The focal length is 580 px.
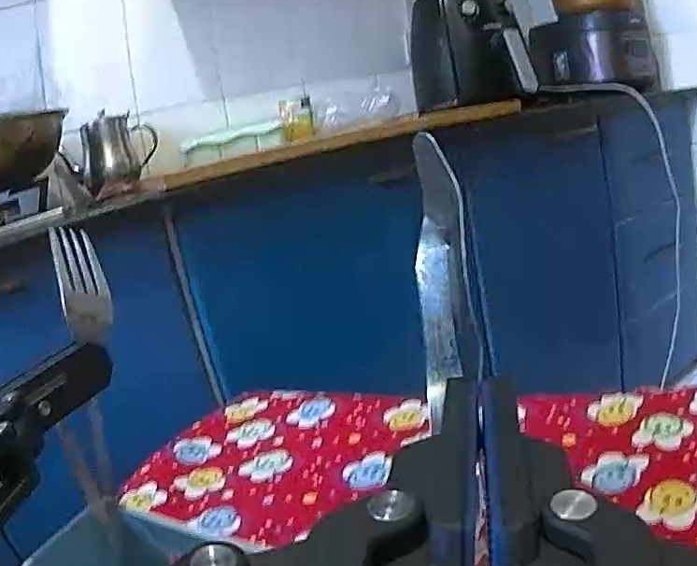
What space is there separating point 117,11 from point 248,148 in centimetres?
43.4

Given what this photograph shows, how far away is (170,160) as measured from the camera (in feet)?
3.85

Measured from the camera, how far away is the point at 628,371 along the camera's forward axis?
4.006 feet

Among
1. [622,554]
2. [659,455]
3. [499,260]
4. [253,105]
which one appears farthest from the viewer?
[253,105]

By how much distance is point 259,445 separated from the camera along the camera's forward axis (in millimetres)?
449

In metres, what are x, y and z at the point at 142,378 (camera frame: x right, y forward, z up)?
(-0.275, 0.716, -0.125)

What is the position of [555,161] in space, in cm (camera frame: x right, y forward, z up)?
(38.6, 101.1, 23.0)

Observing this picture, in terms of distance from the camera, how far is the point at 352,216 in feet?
2.71

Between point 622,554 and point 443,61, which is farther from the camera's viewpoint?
point 443,61

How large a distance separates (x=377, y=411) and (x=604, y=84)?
104.3 centimetres

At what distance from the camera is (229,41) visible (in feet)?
3.90

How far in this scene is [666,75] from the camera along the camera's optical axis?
1.25m

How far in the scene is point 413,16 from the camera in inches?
47.39

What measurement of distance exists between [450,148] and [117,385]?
0.61m

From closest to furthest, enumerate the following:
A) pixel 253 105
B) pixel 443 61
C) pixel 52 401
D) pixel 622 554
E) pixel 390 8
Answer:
1. pixel 622 554
2. pixel 52 401
3. pixel 443 61
4. pixel 253 105
5. pixel 390 8

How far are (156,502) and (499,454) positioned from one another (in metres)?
0.36

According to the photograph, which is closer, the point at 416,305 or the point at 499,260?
the point at 416,305

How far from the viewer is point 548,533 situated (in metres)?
0.07

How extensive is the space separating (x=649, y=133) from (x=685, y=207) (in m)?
0.25

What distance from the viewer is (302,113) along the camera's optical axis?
1226 millimetres

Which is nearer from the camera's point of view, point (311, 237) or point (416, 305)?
point (311, 237)

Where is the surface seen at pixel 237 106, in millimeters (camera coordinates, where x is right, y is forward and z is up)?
(-258, 1225, 384)

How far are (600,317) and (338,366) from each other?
2.040ft
